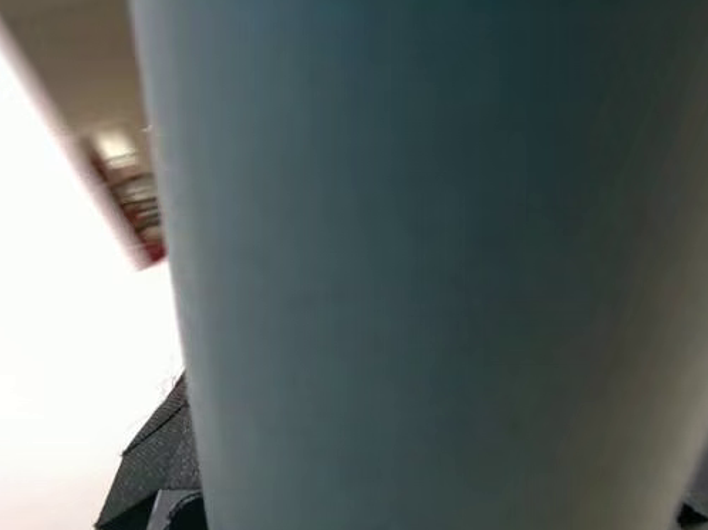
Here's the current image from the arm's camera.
Work out how far the leg seen at x=432, y=277 is from the camera's viewpoint. Answer: 43 mm
Say how far the spot at pixel x=613, y=461 is from the leg seen at x=432, y=277. Answer: 27 mm
Compute the norm of the vector from the spot at pixel x=360, y=157 to the spot at pixel x=324, y=422. Answer: 24 mm
Depth of the spot at pixel x=360, y=157 from the viewer? Answer: 40 mm
How far are the spot at pixel x=603, y=510 and the spot at pixel x=630, y=465 from each other? Answer: 6 mm
